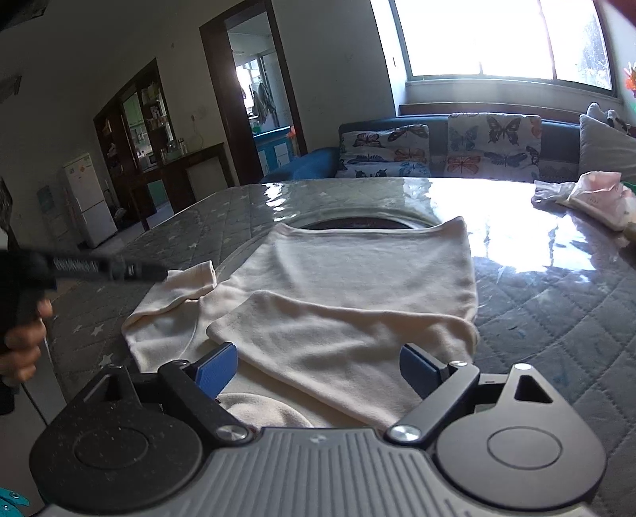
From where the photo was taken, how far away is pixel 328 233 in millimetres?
423

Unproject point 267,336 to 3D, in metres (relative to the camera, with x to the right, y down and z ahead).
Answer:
(-0.044, 0.053, 0.251)

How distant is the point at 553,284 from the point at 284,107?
4410mm

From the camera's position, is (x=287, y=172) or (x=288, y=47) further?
(x=288, y=47)

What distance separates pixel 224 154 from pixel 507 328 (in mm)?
3023

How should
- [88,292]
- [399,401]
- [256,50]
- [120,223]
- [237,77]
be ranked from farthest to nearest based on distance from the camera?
[120,223], [256,50], [237,77], [88,292], [399,401]

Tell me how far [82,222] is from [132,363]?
4.763 meters

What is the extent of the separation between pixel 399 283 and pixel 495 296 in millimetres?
98

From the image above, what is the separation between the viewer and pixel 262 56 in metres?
3.460

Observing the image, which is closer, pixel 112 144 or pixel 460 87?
pixel 460 87

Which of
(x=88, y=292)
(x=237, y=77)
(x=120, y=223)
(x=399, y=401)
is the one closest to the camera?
(x=399, y=401)

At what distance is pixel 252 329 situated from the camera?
26.3 centimetres

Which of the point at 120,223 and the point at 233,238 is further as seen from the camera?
the point at 120,223

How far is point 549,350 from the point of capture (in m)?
0.170

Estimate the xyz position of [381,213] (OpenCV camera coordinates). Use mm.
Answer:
(102, -99, 459)

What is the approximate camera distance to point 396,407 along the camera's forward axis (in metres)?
0.164

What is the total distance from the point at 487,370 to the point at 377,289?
0.458 feet

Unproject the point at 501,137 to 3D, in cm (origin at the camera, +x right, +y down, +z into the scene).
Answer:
(107.5, -80.9, 134.8)

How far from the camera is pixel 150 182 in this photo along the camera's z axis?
270.7 cm

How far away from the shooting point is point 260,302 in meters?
0.288

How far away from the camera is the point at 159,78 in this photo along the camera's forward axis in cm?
247.8

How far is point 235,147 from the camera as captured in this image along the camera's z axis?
267.3 centimetres

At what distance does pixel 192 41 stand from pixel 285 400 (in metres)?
3.331
